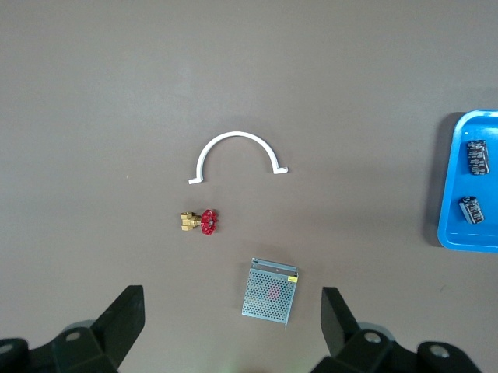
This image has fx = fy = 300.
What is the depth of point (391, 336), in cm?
65.4
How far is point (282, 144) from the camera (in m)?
0.599
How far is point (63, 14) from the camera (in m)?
0.590
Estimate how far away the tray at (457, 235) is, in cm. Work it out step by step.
Physical size ~ 25.8 cm
Edges: (467, 113), (467, 250)
Size in pixels = 250 - 113 = 137 px
Depth = focal length * physical size / size in pixels = 300 * 25.8 / 137 = 56.5 cm
